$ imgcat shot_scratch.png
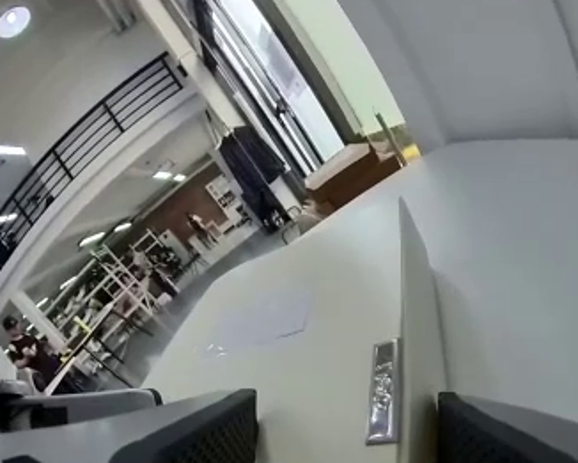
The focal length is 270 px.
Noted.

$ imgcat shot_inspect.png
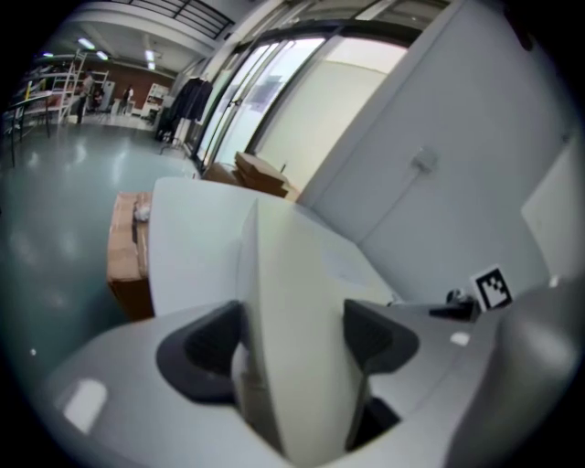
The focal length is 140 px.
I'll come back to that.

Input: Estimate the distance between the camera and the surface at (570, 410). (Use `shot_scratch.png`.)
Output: About 0.06 m from the camera.
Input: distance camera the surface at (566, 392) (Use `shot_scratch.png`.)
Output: It's roughly 0.07 m from the lens.
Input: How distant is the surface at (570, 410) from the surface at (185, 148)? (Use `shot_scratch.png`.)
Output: ~5.56 m
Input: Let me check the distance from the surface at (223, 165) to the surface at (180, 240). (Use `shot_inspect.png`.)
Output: ~0.64 m
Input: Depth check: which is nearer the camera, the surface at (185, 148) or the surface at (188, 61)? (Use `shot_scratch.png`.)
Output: The nearer one is the surface at (188, 61).
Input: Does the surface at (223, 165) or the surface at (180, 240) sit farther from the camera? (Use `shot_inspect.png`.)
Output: The surface at (223, 165), it's more distant.
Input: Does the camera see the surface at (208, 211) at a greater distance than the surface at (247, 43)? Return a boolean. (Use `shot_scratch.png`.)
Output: True
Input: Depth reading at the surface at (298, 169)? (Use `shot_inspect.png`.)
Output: About 1.06 m.
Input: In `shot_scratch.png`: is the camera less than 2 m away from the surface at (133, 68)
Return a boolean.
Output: False
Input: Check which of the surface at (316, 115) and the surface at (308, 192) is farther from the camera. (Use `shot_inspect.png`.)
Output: The surface at (316, 115) is the more distant one.
